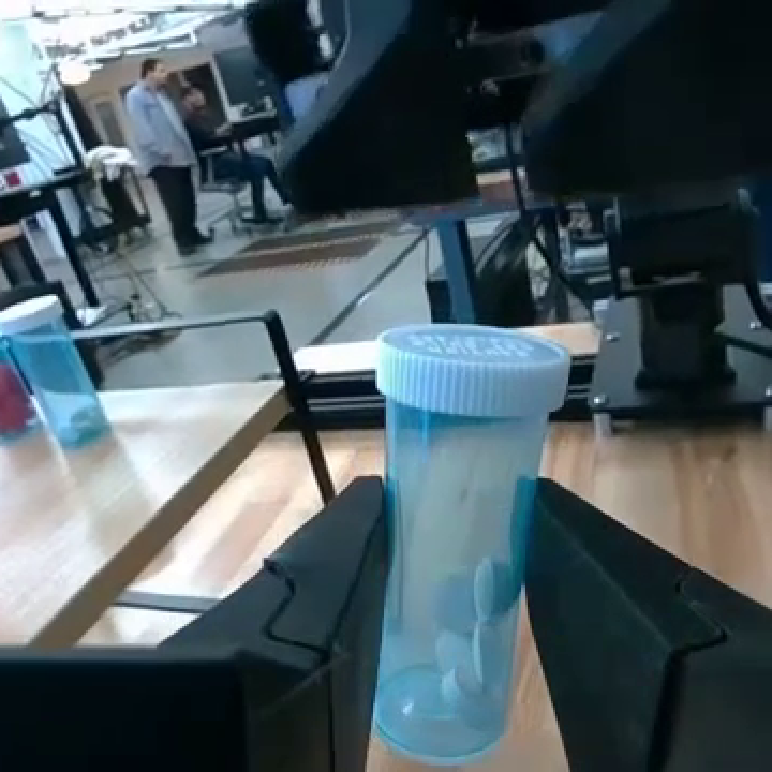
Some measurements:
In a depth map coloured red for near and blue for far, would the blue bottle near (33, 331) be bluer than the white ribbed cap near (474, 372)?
Yes
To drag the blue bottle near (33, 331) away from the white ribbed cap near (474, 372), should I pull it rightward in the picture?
No
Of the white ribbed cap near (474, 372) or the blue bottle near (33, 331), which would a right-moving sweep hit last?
The white ribbed cap
